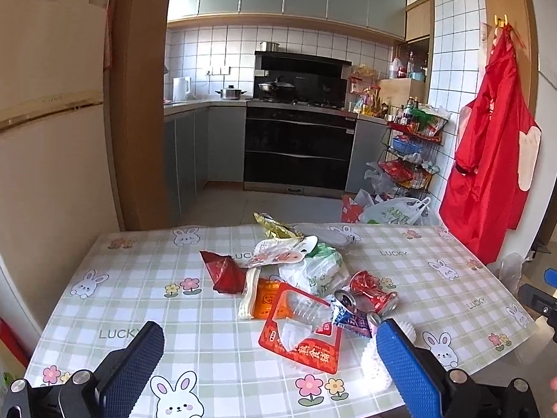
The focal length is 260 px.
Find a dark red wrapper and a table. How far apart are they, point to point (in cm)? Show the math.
Dark red wrapper: at (225, 272), depth ≈ 51.7 cm
Table: at (133, 300), depth ≈ 47.7 cm
Difference across the image ≈ 19.7 cm
Depth difference = 51.7 - 47.7 = 4.0 cm
Straight-line distance = sqrt(difference across the image^2 + depth difference^2) = sqrt(19.7^2 + 4.0^2) = 20.1 cm
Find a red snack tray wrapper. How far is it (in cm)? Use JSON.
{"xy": [300, 330], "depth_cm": 43.4}
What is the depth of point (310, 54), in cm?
207.1
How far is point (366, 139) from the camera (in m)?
1.964
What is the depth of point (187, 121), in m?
1.483
